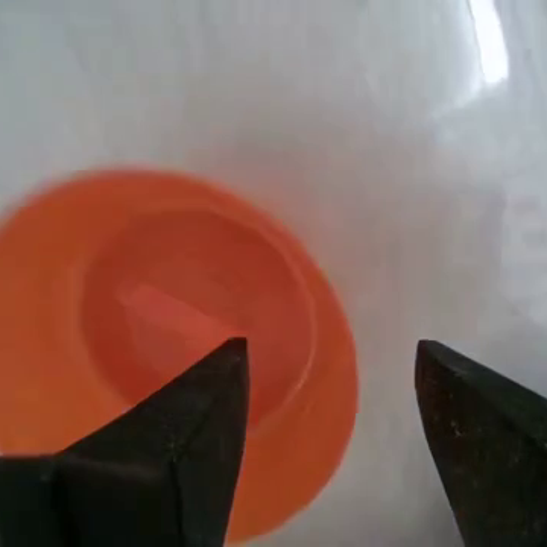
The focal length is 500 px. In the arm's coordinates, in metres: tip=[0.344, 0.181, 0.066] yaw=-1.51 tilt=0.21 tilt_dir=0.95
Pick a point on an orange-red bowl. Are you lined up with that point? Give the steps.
Orange-red bowl: at (146, 335)
Where the gripper would land: (351, 283)
Error right in the picture ≈ -0.077 m
Error up in the picture ≈ -0.021 m
Picture right, in the arm's axes = (cos(yaw), sin(yaw)) = (cos(-1.51), sin(-1.51)) = (0.061, -0.998)
Picture up, in the arm's axes = (-sin(yaw), cos(yaw)) = (0.998, 0.061)
Move = error right * picture right + error up * picture up = -0.077 * (0.061, -0.998) + (-0.021) * (0.998, 0.061) = (-0.026, 0.076) m
Goal = tip + move = (0.344, 0.181) + (-0.026, 0.076) = (0.318, 0.257) m
Length of the move = sqrt((-0.026)^2 + 0.076^2) = 0.080 m
Lined up (within 0.02 m)? 0.080 >= 0.02, so no
